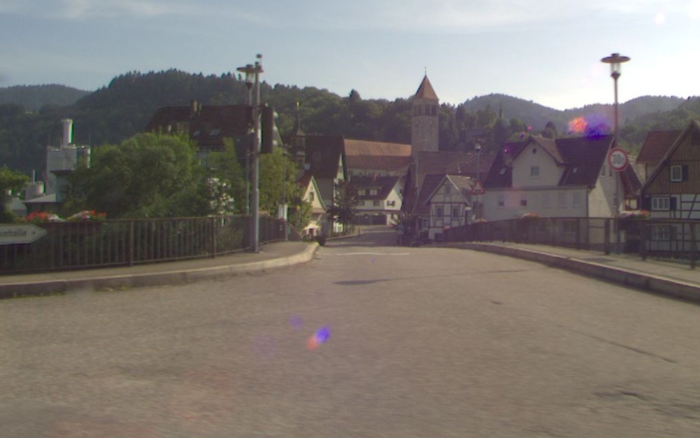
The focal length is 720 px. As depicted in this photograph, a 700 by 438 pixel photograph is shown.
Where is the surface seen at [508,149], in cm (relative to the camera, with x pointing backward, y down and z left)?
(-7723, -722, -1725)

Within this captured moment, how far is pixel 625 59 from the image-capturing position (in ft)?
58.9

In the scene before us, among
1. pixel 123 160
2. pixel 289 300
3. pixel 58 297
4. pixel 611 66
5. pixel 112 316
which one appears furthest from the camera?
pixel 123 160

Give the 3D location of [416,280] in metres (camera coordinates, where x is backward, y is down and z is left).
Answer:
(-14.10, 1.14, -1.33)

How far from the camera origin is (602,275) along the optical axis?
14252mm

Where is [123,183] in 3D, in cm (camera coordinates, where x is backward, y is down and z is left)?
(-5848, -268, 1711)

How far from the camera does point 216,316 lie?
9892 millimetres

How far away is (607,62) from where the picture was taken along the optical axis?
60.1 ft

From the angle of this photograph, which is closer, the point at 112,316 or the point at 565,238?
the point at 112,316

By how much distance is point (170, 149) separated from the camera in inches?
2409

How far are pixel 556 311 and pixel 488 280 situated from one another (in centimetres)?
425

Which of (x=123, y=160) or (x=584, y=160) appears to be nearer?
(x=123, y=160)

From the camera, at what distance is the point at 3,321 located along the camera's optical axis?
9.97 metres

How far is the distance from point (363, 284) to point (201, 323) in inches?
178

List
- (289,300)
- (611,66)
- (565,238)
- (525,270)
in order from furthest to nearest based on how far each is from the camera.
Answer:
1. (565,238)
2. (611,66)
3. (525,270)
4. (289,300)

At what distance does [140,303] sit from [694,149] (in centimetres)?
5778

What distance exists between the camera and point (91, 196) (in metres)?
63.8

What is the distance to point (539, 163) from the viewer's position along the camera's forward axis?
70.4 metres

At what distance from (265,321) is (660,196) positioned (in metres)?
58.6

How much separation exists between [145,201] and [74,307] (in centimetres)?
4953

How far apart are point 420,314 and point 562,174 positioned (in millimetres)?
63198

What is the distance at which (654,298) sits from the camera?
36.3 ft

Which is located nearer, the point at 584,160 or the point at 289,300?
the point at 289,300
